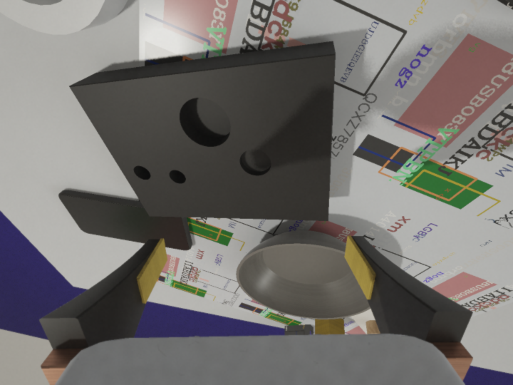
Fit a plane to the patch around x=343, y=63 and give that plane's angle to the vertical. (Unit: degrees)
~90 deg
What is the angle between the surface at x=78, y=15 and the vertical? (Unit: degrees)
~90 deg
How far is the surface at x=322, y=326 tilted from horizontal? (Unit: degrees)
~90 deg
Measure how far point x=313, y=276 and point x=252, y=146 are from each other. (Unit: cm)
~20.5cm
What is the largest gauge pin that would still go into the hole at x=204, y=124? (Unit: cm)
~3.4cm
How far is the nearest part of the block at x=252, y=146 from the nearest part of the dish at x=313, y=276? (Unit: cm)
~2.3cm
